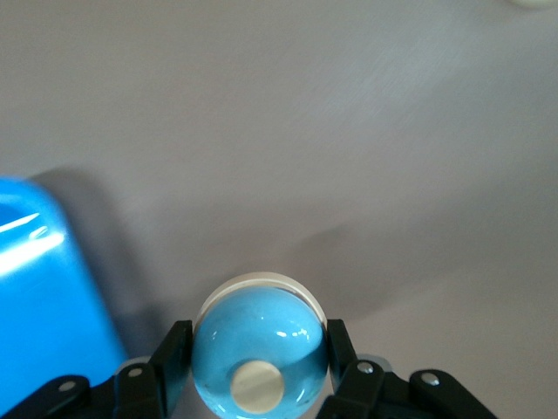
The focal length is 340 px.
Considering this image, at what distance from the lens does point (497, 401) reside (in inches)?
9.18

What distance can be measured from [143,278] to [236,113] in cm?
12.8

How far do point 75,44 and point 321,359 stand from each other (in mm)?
233

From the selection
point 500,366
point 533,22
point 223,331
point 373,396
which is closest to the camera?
point 373,396

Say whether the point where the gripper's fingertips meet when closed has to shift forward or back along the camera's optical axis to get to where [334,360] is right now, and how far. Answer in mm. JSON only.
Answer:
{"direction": "back", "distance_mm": 35}

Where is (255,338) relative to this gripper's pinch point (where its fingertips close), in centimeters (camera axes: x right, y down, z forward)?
(0.1, -1.2, -3.8)

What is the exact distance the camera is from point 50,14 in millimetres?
210

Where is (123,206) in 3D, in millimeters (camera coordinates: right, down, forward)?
(-105, -3, 223)

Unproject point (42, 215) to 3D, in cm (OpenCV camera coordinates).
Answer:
(-14.0, 0.3, 19.6)

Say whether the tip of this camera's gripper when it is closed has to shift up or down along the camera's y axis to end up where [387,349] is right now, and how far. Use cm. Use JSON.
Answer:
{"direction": "down", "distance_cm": 3.6}

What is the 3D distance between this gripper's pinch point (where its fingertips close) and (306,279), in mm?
70

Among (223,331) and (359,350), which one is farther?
(359,350)

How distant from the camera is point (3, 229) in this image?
0.730 feet

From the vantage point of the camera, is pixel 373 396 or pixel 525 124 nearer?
pixel 373 396

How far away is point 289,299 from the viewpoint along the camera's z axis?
136 millimetres

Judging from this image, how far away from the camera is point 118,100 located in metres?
0.215

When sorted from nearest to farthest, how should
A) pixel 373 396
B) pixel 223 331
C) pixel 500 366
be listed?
pixel 373 396, pixel 223 331, pixel 500 366

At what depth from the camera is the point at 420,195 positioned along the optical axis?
21.7 centimetres

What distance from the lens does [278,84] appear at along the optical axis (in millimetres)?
211

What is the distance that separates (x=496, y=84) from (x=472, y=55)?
0.023 metres

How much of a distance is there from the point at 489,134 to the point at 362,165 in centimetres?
8.2

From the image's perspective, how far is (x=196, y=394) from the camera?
0.788ft

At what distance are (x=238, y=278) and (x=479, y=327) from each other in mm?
176

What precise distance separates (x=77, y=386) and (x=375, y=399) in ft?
0.295

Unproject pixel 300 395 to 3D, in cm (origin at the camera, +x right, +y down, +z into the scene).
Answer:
(0.7, 7.0, 12.6)

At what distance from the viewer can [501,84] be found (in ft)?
0.676

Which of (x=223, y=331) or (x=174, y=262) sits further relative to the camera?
(x=174, y=262)
